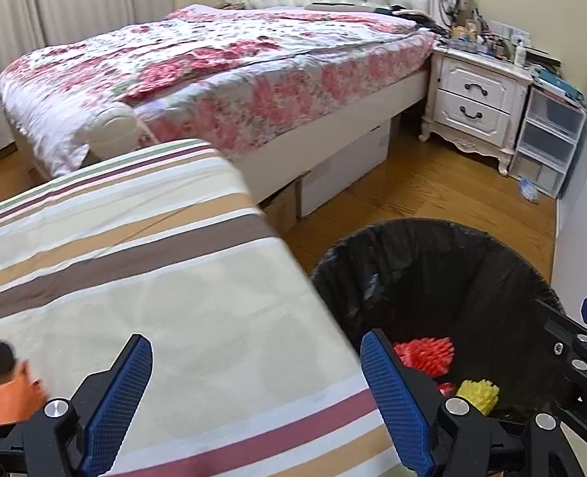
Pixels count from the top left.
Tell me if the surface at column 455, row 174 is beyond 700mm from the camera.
Yes.

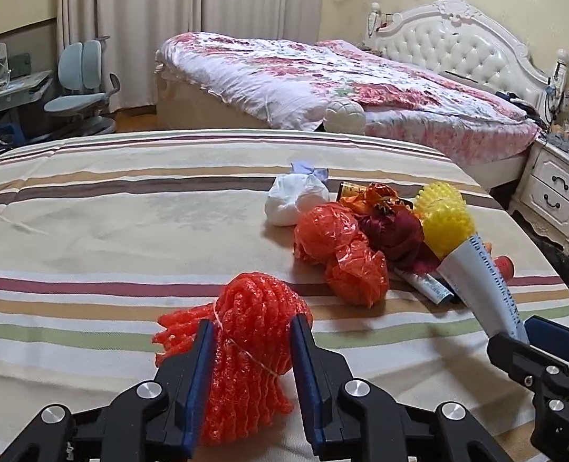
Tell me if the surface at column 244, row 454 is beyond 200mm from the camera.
No.

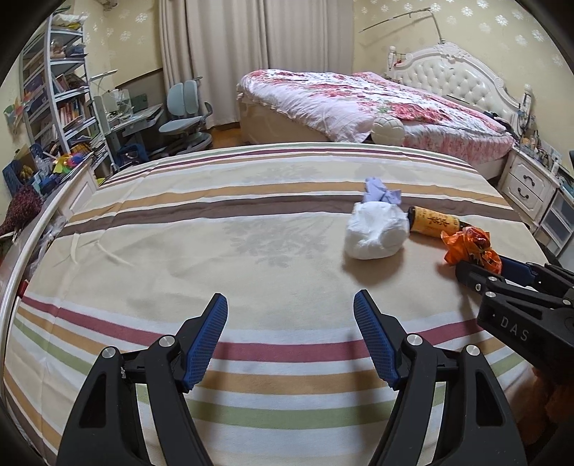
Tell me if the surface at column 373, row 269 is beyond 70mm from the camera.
Yes.

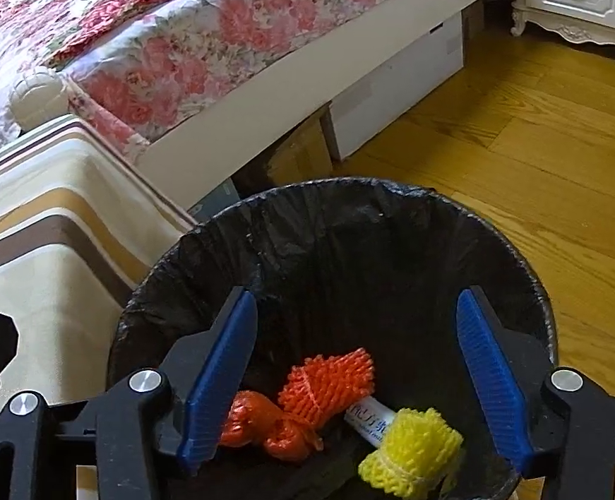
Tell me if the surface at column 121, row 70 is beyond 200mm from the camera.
Yes.

